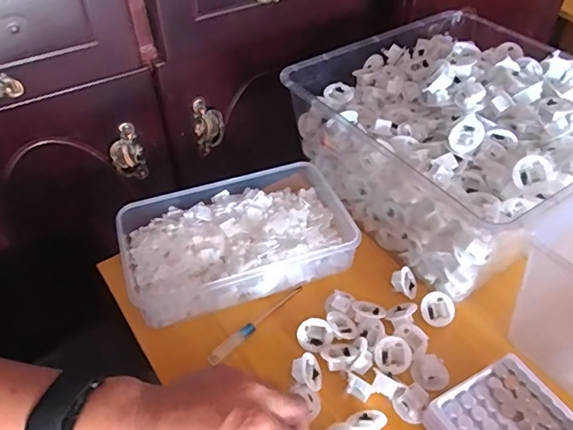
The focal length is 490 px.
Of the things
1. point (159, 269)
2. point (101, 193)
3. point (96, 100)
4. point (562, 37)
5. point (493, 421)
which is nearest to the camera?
point (493, 421)

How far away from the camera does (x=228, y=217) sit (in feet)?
1.743

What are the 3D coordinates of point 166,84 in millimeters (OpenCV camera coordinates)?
(-147, -160, 599)

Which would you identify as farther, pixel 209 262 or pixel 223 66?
pixel 223 66

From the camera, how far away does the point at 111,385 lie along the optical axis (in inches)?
13.48

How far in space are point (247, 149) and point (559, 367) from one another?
0.460m

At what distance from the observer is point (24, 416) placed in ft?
1.022

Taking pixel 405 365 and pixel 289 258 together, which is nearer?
pixel 405 365

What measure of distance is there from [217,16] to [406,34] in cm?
23.7

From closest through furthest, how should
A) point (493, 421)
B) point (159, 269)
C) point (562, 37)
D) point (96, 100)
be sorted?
point (493, 421) → point (159, 269) → point (96, 100) → point (562, 37)

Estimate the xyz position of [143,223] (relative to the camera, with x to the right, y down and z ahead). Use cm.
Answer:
(-16.1, 0.9, 54.6)

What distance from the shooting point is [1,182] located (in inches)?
22.17

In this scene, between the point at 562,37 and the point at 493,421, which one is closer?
the point at 493,421

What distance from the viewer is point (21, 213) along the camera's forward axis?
59.0 centimetres

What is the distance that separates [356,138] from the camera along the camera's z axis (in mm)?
499

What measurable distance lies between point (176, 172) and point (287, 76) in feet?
0.765

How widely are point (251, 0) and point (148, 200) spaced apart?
261mm

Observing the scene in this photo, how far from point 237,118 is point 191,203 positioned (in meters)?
0.179

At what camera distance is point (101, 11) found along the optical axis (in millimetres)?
508

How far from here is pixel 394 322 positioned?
462 millimetres

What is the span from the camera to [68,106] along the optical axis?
1.817 feet

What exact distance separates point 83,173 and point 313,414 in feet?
1.334

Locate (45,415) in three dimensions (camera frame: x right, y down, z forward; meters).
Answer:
(-0.153, 0.127, 0.309)
